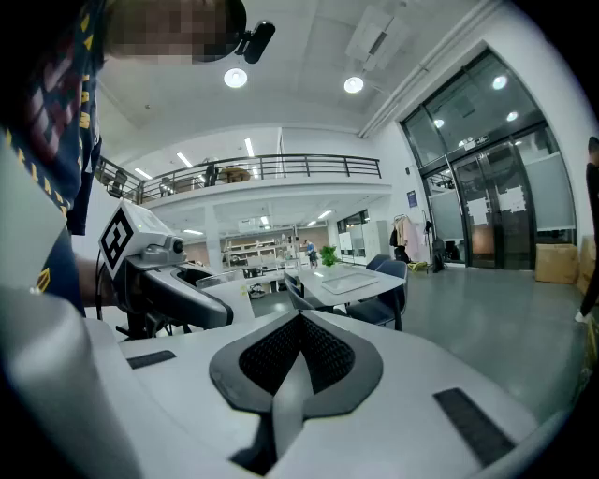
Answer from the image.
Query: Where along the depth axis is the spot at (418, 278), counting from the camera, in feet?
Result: 8.5 ft.
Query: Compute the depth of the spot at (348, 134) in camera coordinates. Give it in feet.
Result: 14.2 ft.
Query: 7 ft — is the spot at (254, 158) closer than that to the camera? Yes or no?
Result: No.
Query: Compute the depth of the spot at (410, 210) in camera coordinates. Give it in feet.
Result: 11.4 ft.
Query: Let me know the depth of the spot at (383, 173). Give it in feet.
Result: 13.9 ft.
